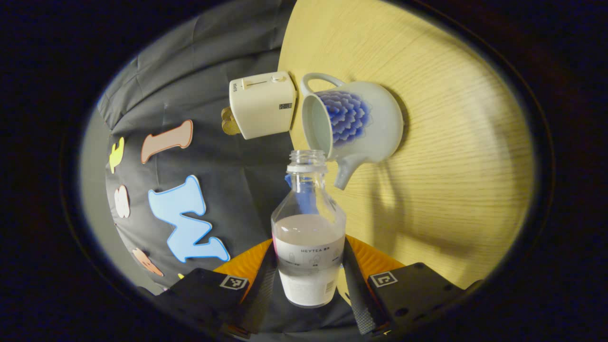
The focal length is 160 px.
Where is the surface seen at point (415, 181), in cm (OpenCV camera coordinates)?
(10.3, 0.7, 11.3)

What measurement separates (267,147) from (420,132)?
0.448m

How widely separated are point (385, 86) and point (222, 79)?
51.7cm

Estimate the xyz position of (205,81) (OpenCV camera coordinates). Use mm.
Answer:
(-337, -363, 343)

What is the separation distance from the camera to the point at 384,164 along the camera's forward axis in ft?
0.485

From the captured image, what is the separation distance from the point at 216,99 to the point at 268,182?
1.221ft

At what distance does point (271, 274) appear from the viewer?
9.7 cm

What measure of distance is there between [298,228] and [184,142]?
522 mm

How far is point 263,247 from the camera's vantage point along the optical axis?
0.388 ft

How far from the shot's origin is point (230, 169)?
1.470ft

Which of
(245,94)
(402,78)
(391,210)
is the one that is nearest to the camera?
(402,78)

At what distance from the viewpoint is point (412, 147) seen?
0.344ft

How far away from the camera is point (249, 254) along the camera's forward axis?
103mm

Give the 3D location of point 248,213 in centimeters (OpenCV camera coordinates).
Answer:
(-18.8, 15.2, 48.1)

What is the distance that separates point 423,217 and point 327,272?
4.16 inches

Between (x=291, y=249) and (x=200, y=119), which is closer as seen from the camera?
(x=291, y=249)

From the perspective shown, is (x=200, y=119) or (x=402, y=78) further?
(x=200, y=119)

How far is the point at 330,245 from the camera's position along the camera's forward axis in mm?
96

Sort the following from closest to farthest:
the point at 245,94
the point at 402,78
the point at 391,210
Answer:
the point at 402,78 → the point at 391,210 → the point at 245,94

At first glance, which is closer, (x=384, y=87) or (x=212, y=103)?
(x=384, y=87)

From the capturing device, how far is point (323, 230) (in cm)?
9.8

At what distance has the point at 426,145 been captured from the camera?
89 millimetres

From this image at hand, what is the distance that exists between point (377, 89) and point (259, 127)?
0.338m
